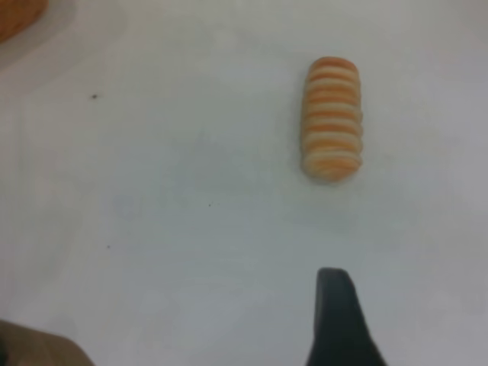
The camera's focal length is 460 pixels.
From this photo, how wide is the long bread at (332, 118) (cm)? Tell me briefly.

The true width of the long bread at (332, 118) is 6.3 centimetres.

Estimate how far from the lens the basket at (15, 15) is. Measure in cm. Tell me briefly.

The camera sees the basket at (15, 15) at a depth of 50.4 centimetres.

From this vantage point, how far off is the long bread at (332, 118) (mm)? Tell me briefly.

Relative to the camera, the long bread at (332, 118) sits at a depth of 468 millimetres.

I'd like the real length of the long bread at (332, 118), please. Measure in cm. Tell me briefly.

The estimated length of the long bread at (332, 118) is 14.1 centimetres.

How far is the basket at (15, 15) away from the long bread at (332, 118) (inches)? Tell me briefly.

Going straight from the basket at (15, 15) to the long bread at (332, 118) covers 14.0 inches.

